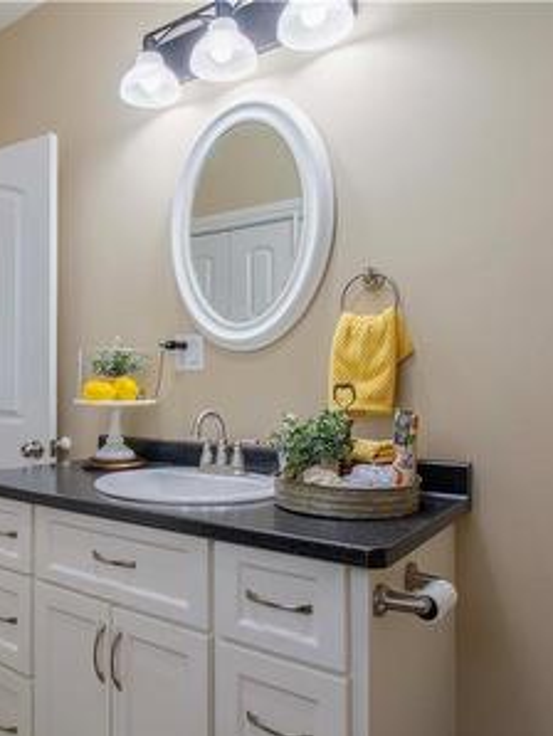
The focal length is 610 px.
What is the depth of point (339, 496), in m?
1.196
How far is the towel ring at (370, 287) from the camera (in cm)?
155.2
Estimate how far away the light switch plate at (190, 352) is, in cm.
190.7
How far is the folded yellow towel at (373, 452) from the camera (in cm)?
144.5
